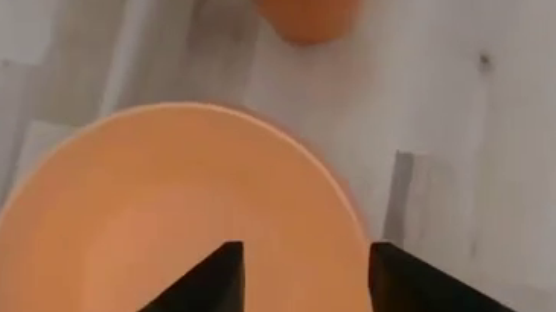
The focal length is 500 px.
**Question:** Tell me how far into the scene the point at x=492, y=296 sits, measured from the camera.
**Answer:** In camera coordinates, the point at x=492, y=296 has a depth of 251 mm.

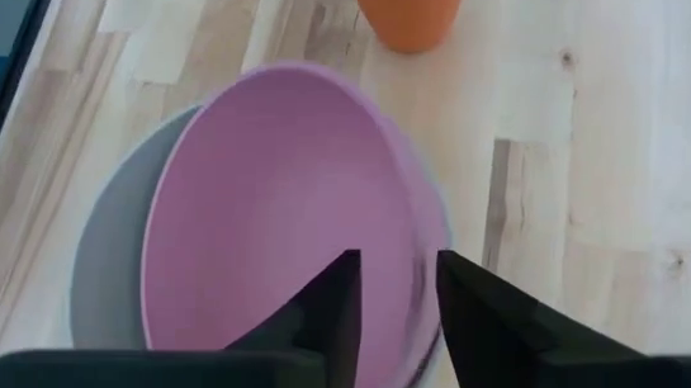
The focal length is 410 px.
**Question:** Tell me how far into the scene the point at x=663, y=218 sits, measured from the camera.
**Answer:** In camera coordinates, the point at x=663, y=218 has a depth of 220 mm.

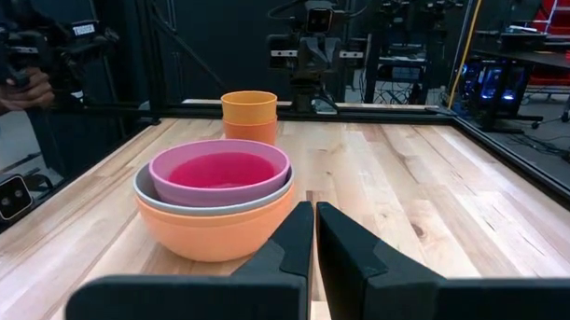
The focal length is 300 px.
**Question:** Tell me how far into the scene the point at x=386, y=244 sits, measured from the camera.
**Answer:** In camera coordinates, the point at x=386, y=244 has a depth of 72 mm.

